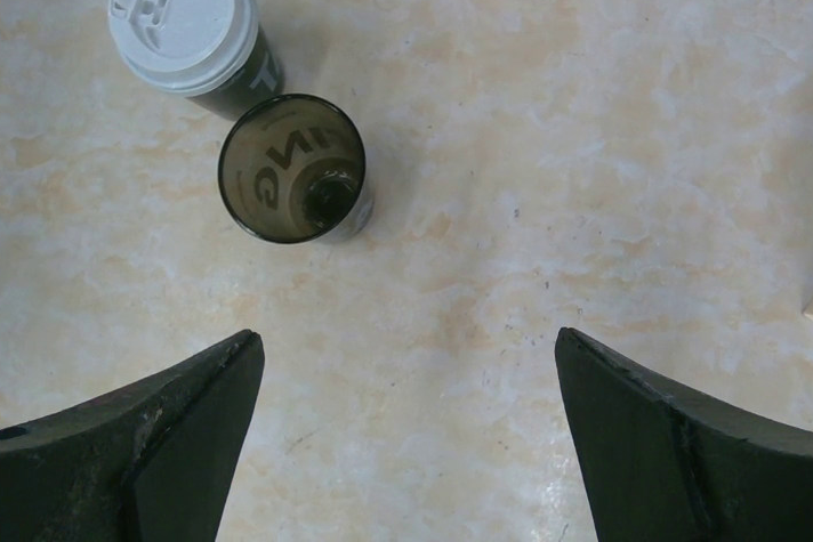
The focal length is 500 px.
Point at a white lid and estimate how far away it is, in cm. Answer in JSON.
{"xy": [184, 34], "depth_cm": 29.0}
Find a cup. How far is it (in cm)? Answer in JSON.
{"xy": [295, 193], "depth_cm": 37.0}
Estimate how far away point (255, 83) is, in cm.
33.9
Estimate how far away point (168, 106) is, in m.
0.400
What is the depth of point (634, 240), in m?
0.352
